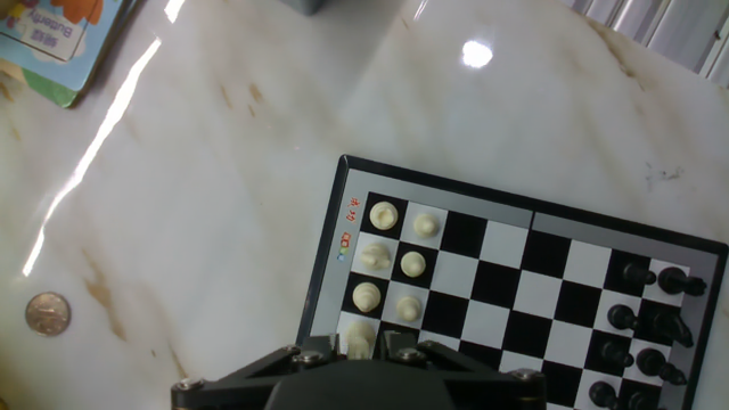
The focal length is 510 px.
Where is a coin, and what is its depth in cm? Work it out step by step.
Location: (47, 310)
Edges: (25, 314), (71, 314)
Size in the image = 71 - 25 = 46 px
True size ~ 2.6 cm
Depth = focal length * true size / size in the image = 510 * 2.6 / 46 = 28.8 cm
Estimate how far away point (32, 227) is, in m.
0.294
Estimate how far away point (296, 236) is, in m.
0.296
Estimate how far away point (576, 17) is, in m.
0.297
